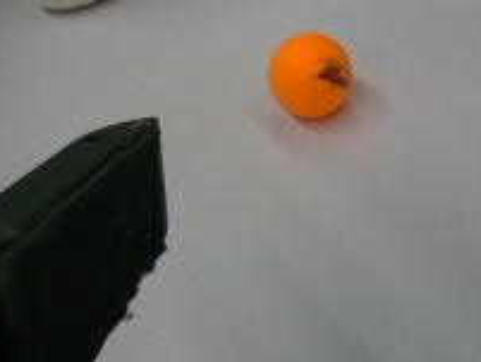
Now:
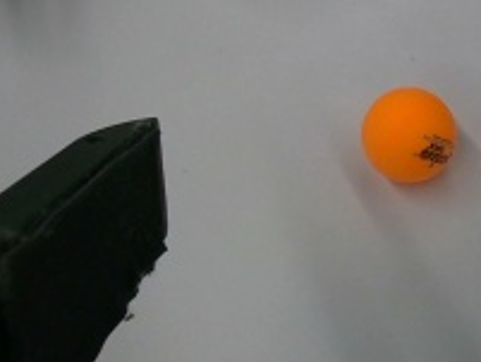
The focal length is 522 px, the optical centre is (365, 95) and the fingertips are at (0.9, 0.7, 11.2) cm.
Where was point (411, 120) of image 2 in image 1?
[308, 51]
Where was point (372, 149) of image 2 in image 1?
[277, 88]
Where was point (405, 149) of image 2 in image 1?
[305, 75]
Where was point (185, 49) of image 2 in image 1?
[99, 67]
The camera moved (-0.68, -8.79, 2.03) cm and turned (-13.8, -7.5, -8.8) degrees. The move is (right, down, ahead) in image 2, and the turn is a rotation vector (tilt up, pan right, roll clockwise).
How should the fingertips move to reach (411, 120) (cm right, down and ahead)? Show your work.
Same point in image 1: (308, 51)
Lens distortion: small
Corrected for the turn = (308, 51) rotated by (13.8, 7.5, 8.8) degrees = (393, -83)
Shift in y = -83 - 120 = -203 px
Pixels from centre = -83 - 95 = -178 px
Depth = (focal length × move down - pixels from centre × move ahead) / shift = (522 × (-8.79) - (-178) × 2.03) / (-203) = (-4588.38 - (-361.34)) / (-203) = -4227.04 / (-203) = 20.8 cm
Right of the camera = (x - centre x) × depth / focal length = (411 - 365) × 20.8 / 522 = 1.8 cm
Down from the camera = (y - centre y) × depth / focal length = (120 - 95) × 20.8 / 522 = 1.0 cm
From the fingertips = (right, down, depth) - fingertips = (1.8, 1.0, 20.8) - (0.9, 0.7, 11.2) = (0.9, 0.3, 9.6) cm
Between the fingers? no
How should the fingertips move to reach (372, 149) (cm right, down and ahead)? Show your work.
Same point in image 1: (277, 88)
Lens distortion: small
Corrected for the turn = (277, 88) rotated by (13.8, 7.5, 8.8) degrees = (356, -48)
Shift in y = -48 - 149 = -197 px
Pixels from centre = -48 - 95 = -143 px
Depth = (focal length × move down - pixels from centre × move ahead) / shift = (522 × (-8.79) - (-143) × 2.03) / (-197) = (-4588.38 - (-290.29)) / (-197) = -4298.09 / (-197) = 21.8 cm
Right of the camera = (x - centre x) × depth / focal length = (372 - 365) × 21.8 / 522 = 0.3 cm
Down from the camera = (y - centre y) × depth / focal length = (149 - 95) × 21.8 / 522 = 2.3 cm
From the fingertips = (right, down, depth) - fingertips = (0.3, 2.3, 21.8) - (0.9, 0.7, 11.2) = (-0.6, 1.6, 10.6) cm
Between the fingers? no
